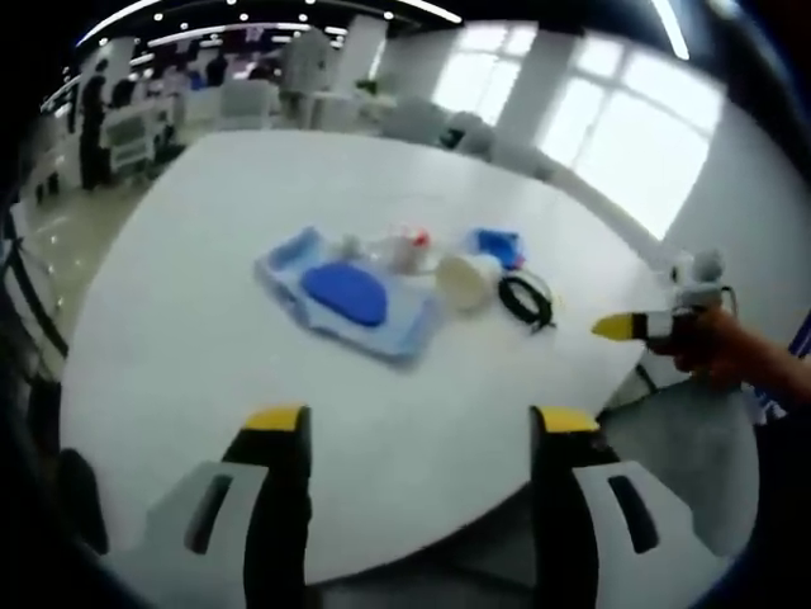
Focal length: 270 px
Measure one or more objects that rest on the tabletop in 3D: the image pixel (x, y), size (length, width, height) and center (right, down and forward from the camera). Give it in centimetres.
- light blue cloth: [413, 314], [21.1, 11.7, 2.2], [-6.7, -1.4, 29.9] cm

